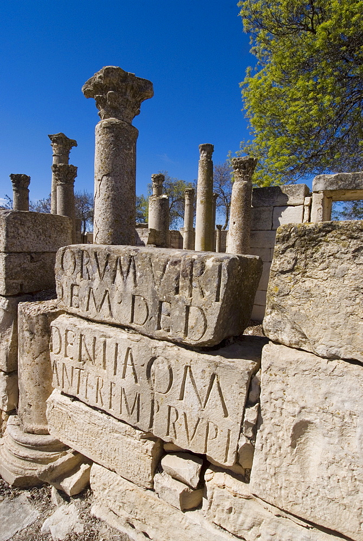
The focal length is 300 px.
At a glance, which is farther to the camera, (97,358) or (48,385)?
(48,385)

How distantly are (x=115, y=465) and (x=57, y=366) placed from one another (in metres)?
0.94

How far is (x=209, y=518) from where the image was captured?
72.3 inches

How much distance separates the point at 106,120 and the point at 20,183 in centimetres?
1056

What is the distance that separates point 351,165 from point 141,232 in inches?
341

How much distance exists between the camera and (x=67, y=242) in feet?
11.6

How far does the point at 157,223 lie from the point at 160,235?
904mm

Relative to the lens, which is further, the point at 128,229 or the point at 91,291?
the point at 128,229

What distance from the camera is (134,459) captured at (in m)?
2.13

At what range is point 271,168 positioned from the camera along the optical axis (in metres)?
12.0

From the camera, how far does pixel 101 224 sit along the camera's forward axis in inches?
130

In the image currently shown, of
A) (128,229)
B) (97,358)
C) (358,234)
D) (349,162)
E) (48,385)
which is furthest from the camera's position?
(349,162)

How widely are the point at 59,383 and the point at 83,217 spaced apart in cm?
3022

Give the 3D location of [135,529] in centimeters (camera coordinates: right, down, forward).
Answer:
(-32, 180, 210)

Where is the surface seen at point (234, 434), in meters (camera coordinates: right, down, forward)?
(0.30, 0.94, 1.72)

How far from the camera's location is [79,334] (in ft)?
7.95

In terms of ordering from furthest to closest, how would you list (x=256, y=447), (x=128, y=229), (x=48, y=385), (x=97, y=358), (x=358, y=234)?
(x=128, y=229) > (x=48, y=385) > (x=97, y=358) > (x=256, y=447) > (x=358, y=234)

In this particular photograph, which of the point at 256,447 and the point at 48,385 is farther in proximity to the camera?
the point at 48,385

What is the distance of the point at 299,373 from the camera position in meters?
1.50

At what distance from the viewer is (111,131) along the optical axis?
323cm

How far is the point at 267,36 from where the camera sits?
1185 centimetres

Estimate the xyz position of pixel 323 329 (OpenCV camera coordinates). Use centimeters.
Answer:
(67, 28, 143)

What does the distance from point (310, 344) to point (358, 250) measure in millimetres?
498
